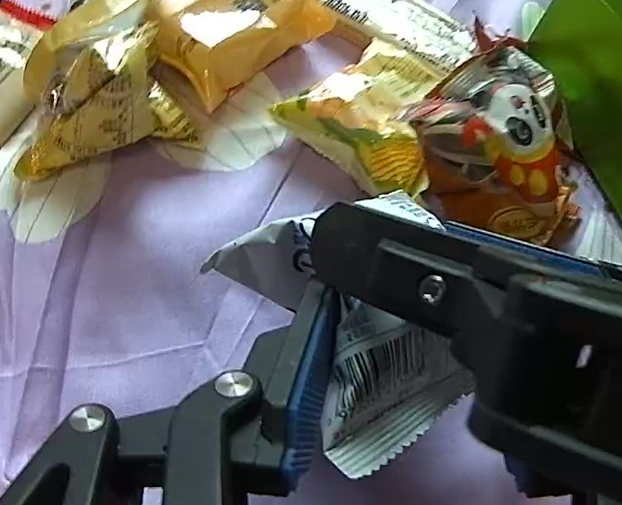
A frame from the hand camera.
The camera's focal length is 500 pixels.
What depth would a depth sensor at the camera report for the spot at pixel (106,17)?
166 mm

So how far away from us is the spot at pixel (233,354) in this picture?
171 mm

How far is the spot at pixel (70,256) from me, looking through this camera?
174 mm

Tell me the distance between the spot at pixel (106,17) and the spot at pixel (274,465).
167 mm

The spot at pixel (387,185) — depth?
194 mm

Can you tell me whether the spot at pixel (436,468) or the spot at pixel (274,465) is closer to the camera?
the spot at pixel (274,465)

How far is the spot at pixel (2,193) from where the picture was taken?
177 mm

